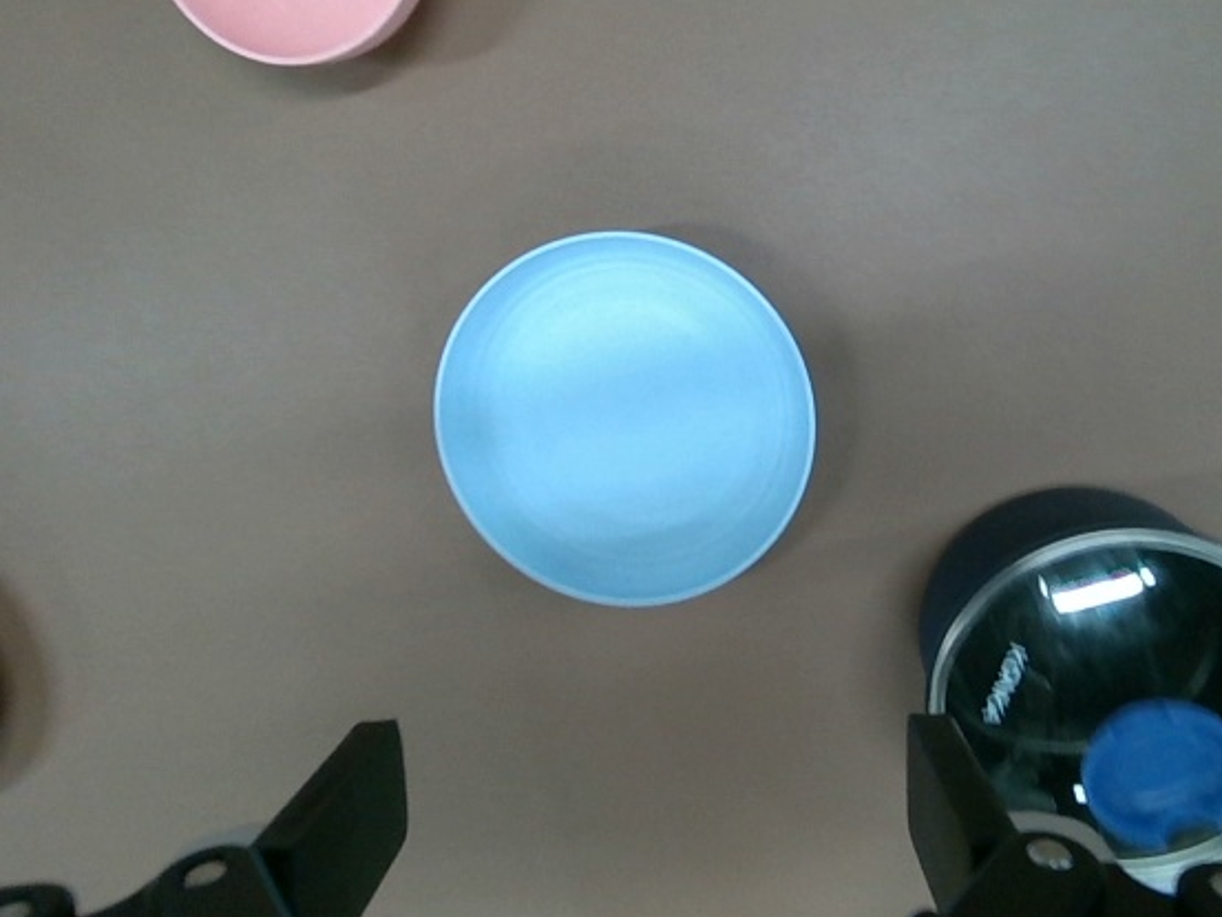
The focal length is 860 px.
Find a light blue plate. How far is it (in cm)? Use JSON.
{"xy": [626, 407], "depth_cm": 46.1}
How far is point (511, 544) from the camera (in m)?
0.466
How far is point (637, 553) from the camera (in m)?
0.470
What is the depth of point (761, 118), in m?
0.427
